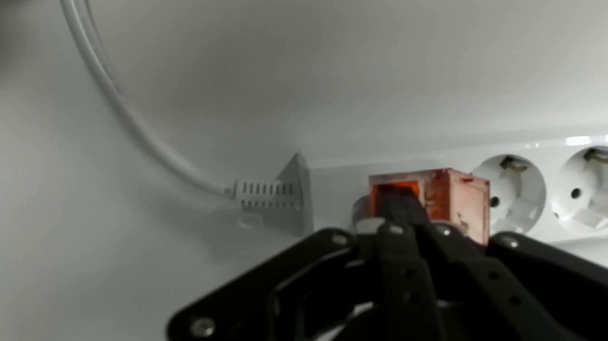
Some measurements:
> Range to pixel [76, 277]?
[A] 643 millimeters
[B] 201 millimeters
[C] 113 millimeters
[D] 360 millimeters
[B]
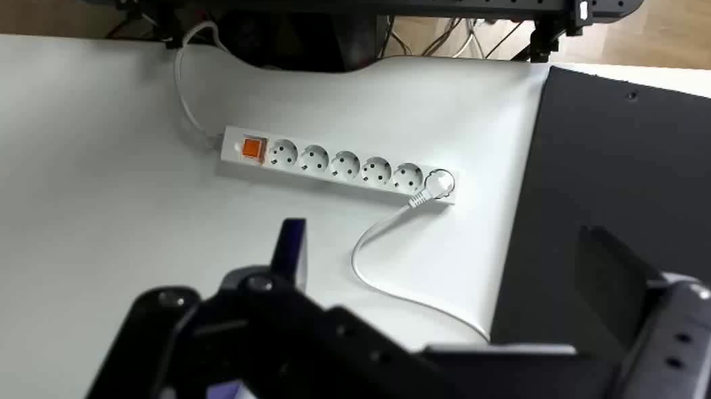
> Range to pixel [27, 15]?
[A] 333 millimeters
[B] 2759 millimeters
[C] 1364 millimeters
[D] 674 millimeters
[C]
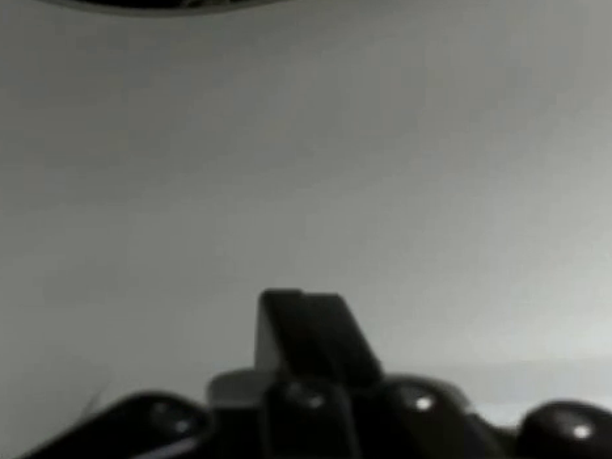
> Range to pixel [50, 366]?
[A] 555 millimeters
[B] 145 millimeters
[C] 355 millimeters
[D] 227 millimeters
[D]
